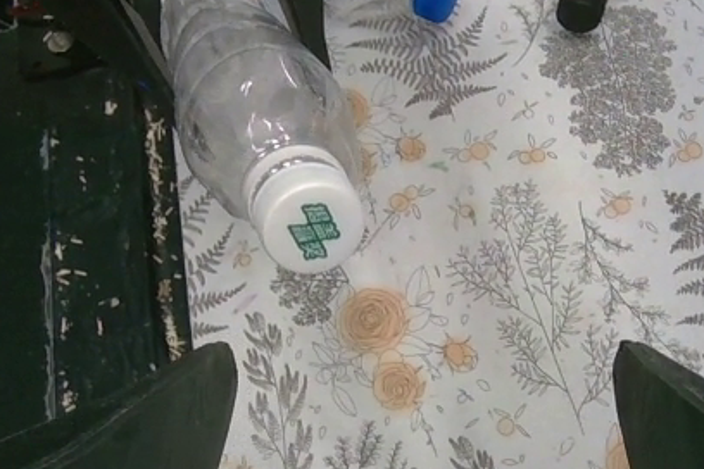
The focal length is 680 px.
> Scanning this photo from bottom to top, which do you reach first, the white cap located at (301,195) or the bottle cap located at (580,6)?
the white cap
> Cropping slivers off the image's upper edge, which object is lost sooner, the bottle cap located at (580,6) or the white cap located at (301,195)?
the bottle cap
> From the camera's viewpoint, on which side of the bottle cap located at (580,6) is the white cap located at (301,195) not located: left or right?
right
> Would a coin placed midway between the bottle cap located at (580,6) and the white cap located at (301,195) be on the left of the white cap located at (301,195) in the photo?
no
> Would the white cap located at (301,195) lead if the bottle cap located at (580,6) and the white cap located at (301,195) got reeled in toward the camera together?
yes
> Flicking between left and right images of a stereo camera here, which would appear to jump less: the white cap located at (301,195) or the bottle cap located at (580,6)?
the bottle cap
